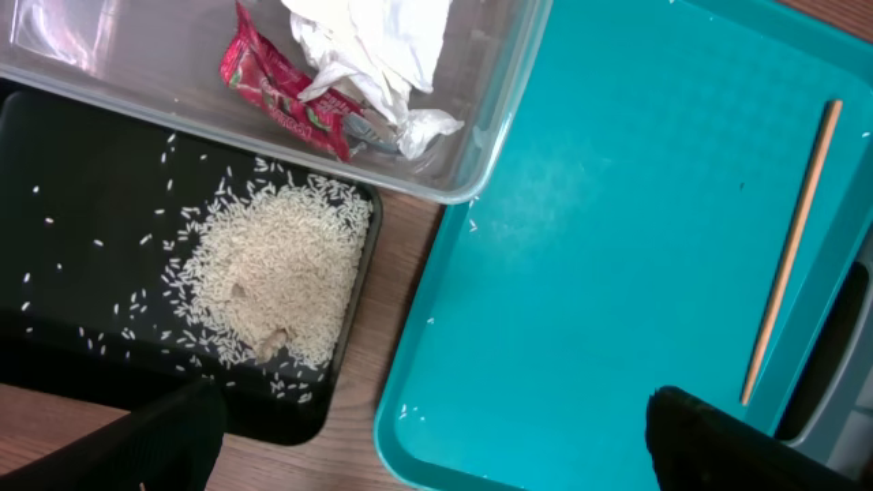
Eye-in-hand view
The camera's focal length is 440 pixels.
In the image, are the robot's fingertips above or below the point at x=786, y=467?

The robot's fingertips appear above the point at x=786, y=467 in the image.

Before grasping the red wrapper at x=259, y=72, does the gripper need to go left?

Yes

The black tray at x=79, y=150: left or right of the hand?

Left, that's it.

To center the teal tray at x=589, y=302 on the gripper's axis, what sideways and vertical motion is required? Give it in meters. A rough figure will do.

Aligning the claw with the teal tray at x=589, y=302 in the gripper frame takes 0.11 meters right and 0.11 meters down.

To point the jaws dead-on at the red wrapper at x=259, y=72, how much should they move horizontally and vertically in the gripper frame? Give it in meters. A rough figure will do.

To center the red wrapper at x=259, y=72 on the tool axis, the gripper moves 0.10 meters left and 0.05 meters up.

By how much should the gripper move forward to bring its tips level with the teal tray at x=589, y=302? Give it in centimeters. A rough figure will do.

The teal tray at x=589, y=302 is 21 centimeters ahead.

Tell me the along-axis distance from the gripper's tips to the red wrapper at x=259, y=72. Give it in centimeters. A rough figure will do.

Something like 20 centimeters.

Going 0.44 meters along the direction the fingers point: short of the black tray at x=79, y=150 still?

No

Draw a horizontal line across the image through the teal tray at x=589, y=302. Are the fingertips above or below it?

The fingertips appear below the teal tray at x=589, y=302 in the image.

